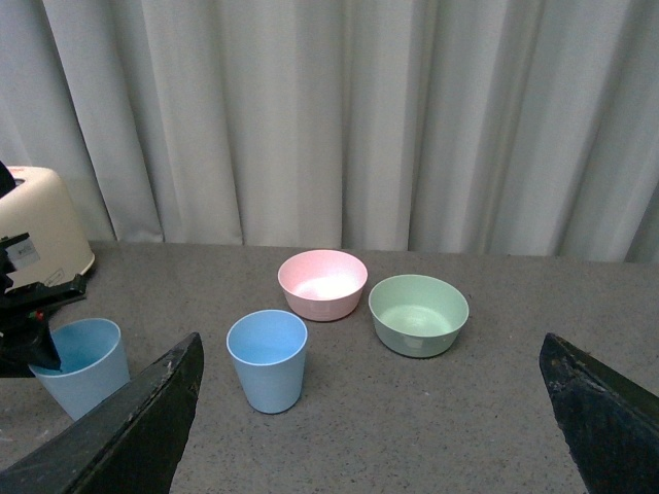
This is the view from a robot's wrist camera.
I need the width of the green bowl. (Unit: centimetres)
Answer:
11.6
